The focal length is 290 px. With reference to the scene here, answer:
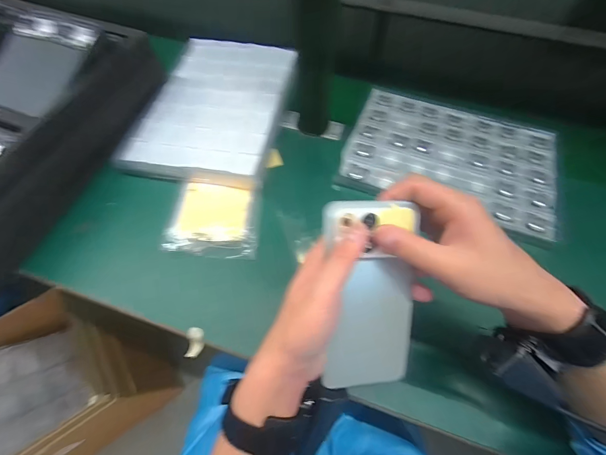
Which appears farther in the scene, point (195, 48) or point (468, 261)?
point (195, 48)

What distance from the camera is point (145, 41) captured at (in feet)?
1.412

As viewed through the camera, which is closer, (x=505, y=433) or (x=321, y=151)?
(x=505, y=433)

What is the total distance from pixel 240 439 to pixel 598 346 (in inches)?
10.46

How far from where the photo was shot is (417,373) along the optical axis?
0.316 m

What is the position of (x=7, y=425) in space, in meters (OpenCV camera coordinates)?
(-0.630, 0.421, 0.608)

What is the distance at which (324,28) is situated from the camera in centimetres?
33.7

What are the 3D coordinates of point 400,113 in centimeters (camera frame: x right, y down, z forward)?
(17.0, -19.8, 49.6)

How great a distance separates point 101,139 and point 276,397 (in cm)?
42.9

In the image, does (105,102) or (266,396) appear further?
(105,102)

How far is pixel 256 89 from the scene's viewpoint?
0.484 metres

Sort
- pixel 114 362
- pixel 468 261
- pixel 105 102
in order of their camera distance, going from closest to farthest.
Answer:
1. pixel 468 261
2. pixel 105 102
3. pixel 114 362

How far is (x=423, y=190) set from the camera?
20.8 centimetres

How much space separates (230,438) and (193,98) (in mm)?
481

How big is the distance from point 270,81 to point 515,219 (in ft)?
1.424

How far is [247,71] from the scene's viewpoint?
0.515 meters

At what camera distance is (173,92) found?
489 millimetres

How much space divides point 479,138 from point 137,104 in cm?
55.6

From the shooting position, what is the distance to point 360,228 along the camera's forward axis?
20.7 centimetres

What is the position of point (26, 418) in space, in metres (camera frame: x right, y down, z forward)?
(-0.609, 0.421, 0.628)

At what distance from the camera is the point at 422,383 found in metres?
0.313

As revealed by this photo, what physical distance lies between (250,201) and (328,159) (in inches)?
5.43

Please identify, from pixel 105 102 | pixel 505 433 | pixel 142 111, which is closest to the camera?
pixel 505 433
